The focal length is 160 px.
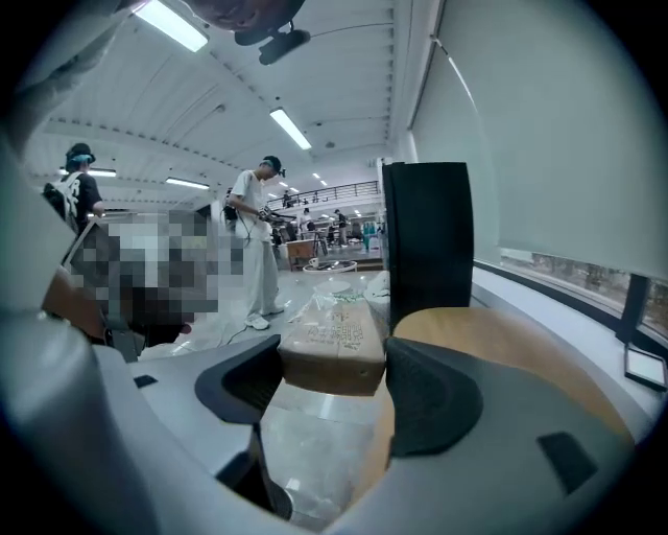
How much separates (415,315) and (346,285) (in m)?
1.265

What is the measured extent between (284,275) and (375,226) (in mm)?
3282

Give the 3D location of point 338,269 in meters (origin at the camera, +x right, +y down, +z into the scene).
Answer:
(0.040, 0.043, 1.551)

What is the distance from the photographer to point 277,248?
4464 millimetres

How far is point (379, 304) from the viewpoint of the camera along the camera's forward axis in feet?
4.050

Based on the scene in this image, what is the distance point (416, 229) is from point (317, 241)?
3.903m

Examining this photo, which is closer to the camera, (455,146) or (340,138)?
(455,146)

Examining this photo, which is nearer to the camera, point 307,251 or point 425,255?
point 425,255

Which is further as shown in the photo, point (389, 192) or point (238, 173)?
point (238, 173)

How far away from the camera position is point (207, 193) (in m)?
4.163

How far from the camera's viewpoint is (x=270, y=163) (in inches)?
53.30

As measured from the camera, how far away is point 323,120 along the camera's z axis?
2.179 m

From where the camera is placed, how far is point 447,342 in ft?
1.157

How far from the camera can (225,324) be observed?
1430 millimetres

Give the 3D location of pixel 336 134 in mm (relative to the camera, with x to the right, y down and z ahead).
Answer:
(38, -2583, 2615)

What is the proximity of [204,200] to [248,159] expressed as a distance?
3040 mm

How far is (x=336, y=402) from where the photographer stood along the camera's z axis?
2.031 feet

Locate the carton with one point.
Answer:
(334, 338)
